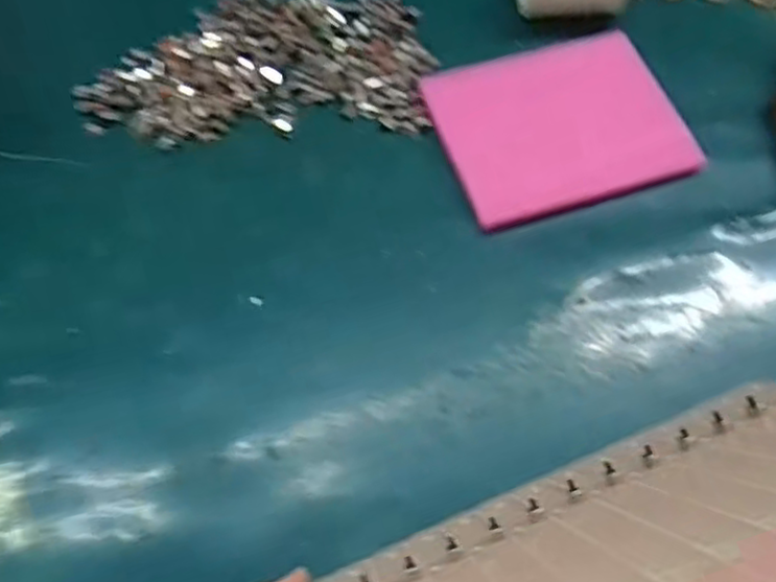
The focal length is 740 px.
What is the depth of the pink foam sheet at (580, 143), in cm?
43.5
